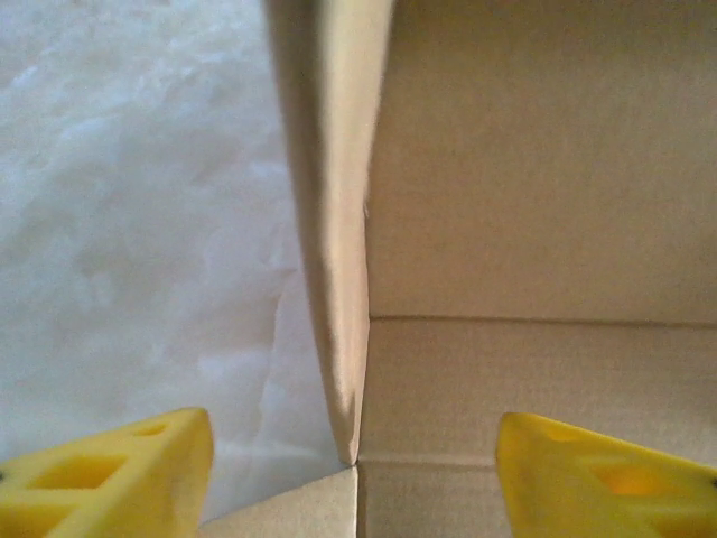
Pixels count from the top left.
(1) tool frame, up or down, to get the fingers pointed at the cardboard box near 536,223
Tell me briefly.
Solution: It's up in the gripper's frame.
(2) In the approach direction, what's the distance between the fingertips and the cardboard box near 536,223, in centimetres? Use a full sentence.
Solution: Projected onto the approach axis, the distance from the fingertips to the cardboard box near 536,223 comes to 3.2 centimetres.
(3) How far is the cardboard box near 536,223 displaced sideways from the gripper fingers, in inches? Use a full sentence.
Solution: The sideways correction needed to align the end effector with the cardboard box near 536,223 is 1.7 inches to the right.
